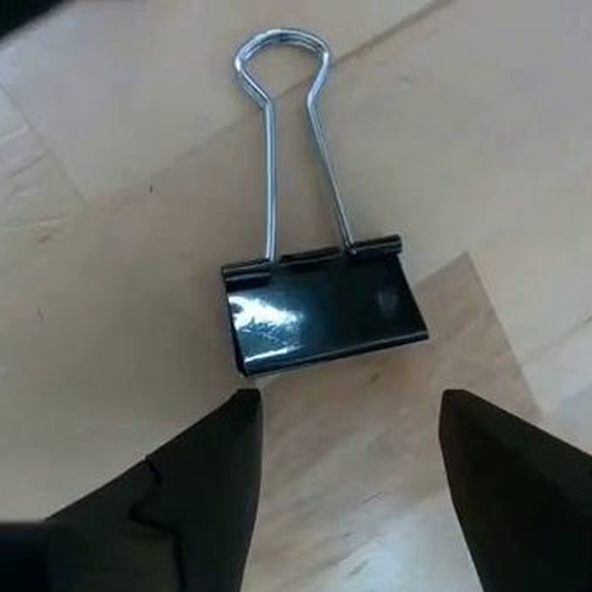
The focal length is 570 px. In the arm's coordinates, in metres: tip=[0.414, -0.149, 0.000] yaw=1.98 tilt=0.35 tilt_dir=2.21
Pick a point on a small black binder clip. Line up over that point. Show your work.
Small black binder clip: at (323, 315)
Going straight down, the gripper lands at: (349, 411)
Offset right in the image ≈ -0.007 m
Offset up in the image ≈ 0.022 m
Image right, in the arm's axes = (cos(yaw), sin(yaw)) = (cos(1.98), sin(1.98)) = (-0.398, 0.917)
Image up, in the arm's axes = (-sin(yaw), cos(yaw)) = (-0.917, -0.398)
Move = offset right · image right + offset up · image up = -0.007 · (-0.398, 0.917) + 0.022 · (-0.917, -0.398) = (-0.017, -0.015) m
New position = tip + move = (0.414, -0.149) + (-0.017, -0.015) = (0.397, -0.164) m
Distance to move = √((-0.017)² + (-0.015)²) = 0.023 m
Lined up already (within 0.02 m)? 0.023 ≥ 0.02, so no
